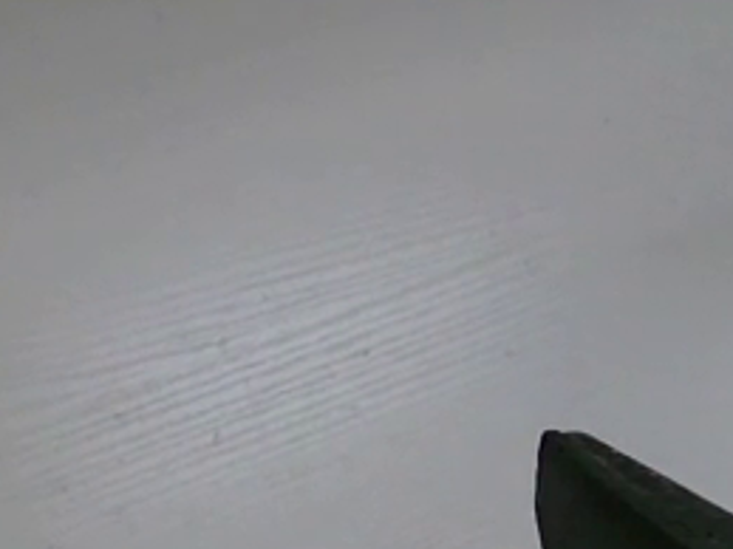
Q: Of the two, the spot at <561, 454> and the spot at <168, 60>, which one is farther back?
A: Looks like the spot at <168, 60>.
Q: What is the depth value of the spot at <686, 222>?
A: 471 mm, roughly.
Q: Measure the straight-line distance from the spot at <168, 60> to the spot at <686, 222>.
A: ~220 mm
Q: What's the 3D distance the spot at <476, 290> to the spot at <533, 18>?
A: Best guess: 129 mm.
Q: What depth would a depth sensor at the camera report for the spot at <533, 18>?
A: 484 mm or so.
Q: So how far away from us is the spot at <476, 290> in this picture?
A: Its depth is about 429 mm.
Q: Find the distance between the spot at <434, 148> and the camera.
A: I'd say 446 mm.
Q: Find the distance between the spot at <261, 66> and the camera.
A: Looks like 435 mm.
